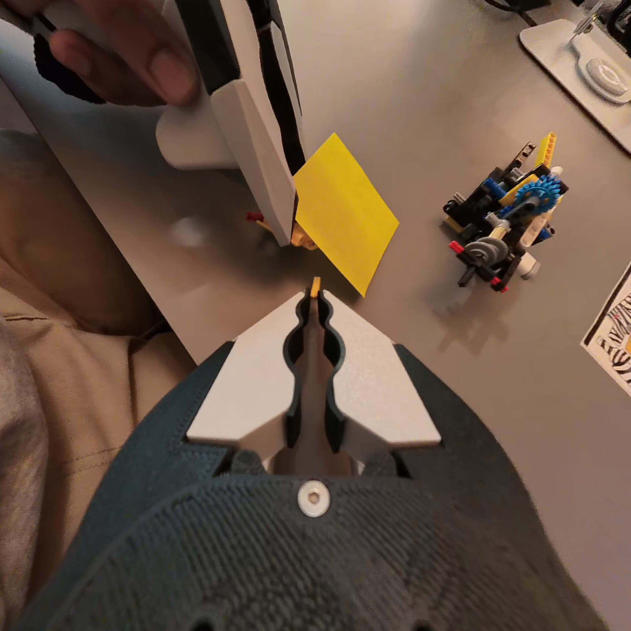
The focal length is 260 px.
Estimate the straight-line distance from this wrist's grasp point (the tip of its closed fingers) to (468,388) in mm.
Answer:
119

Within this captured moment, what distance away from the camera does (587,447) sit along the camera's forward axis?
0.180 metres

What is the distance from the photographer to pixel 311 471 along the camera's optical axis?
5.35 inches

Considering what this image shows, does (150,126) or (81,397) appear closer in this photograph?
(81,397)

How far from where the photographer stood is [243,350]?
0.091 m

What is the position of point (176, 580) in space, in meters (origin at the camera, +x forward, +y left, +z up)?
(0.041, 0.021, -0.041)

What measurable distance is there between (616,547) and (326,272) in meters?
0.246

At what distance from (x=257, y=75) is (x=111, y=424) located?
0.596 feet

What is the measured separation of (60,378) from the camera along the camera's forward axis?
0.468 ft

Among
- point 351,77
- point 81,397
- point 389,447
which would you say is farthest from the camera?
point 351,77

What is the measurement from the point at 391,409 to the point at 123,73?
189 mm

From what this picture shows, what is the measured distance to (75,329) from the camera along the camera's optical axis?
0.169 metres

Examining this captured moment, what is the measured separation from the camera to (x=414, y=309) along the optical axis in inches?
7.15

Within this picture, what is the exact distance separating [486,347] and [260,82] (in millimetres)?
200

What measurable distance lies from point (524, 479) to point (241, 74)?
251 mm

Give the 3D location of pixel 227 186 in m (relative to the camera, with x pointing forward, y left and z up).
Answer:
(0.175, 0.058, 0.085)

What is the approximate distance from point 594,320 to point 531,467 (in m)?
0.142

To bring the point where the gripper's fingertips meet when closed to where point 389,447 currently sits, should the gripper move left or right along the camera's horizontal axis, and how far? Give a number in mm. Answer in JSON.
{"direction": "right", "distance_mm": 18}

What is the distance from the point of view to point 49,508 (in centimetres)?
12.2

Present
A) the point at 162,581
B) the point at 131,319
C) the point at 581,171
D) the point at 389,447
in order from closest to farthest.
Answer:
1. the point at 162,581
2. the point at 389,447
3. the point at 131,319
4. the point at 581,171

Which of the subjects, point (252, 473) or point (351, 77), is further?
point (351, 77)

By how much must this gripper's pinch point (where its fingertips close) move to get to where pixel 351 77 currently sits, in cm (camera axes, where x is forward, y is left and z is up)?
(8.7, -3.2, 20.1)

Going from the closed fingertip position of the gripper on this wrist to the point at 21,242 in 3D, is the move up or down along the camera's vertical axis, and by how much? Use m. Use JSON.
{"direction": "up", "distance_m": 0.033}

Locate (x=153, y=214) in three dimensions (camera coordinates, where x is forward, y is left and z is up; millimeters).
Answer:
(157, 96, 60)

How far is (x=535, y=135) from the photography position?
283 mm

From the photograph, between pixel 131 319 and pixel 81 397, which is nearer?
pixel 81 397

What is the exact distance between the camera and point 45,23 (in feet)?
0.406
